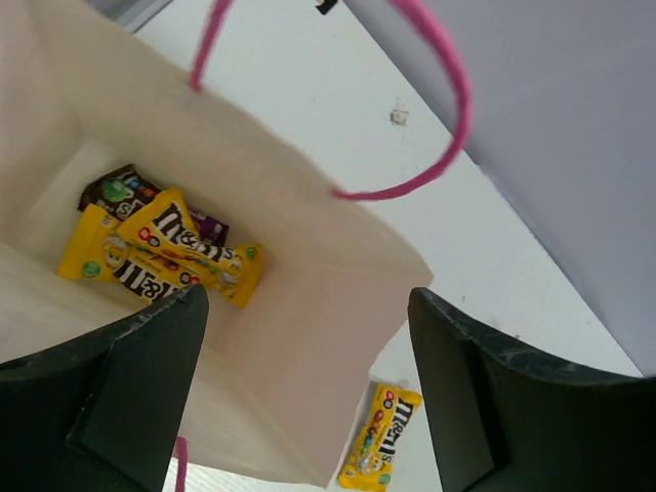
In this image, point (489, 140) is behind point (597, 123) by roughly eleven centimetres.
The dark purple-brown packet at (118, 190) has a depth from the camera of thirty-six centimetres.
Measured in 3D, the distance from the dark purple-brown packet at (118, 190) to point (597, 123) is fifty centimetres.
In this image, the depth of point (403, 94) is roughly fifty-four centimetres.
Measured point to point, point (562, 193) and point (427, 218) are nineteen centimetres apart.
